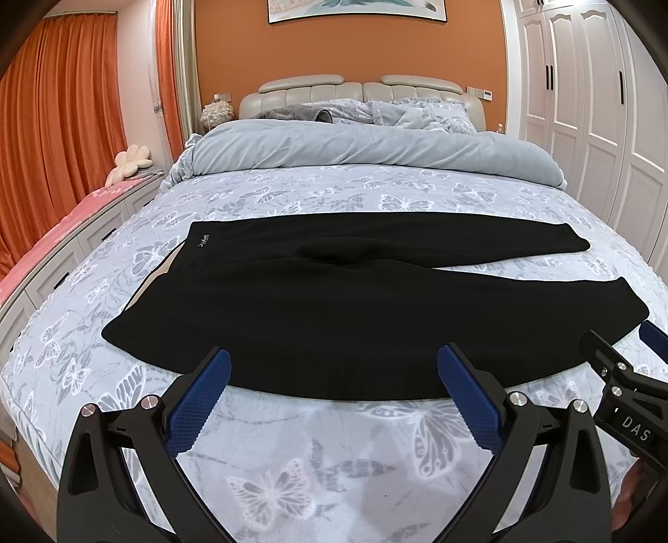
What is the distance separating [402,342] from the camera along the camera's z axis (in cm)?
24.3

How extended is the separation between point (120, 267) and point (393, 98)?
1.794 m

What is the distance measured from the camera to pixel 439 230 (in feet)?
1.386

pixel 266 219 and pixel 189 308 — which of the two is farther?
pixel 266 219

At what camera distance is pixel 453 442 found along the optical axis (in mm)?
164

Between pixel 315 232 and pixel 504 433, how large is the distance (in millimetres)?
405

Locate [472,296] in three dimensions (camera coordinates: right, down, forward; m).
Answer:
(0.175, 0.032, 0.287)

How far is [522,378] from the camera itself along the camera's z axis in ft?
0.624

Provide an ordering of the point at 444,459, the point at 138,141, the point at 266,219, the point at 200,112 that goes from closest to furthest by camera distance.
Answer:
the point at 444,459, the point at 266,219, the point at 138,141, the point at 200,112

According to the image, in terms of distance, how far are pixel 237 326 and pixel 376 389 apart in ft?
0.544

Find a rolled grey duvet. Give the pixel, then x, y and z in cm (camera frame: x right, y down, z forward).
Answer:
(368, 146), at (13.1, -45.6, 86.0)

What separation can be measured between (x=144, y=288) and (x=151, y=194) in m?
1.700

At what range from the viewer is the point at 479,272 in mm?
344

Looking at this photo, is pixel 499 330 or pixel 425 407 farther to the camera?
pixel 499 330

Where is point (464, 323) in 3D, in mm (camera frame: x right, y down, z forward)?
(146, 58, 255)

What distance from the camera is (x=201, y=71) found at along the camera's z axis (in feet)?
5.118

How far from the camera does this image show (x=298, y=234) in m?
0.433

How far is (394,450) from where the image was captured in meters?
0.168
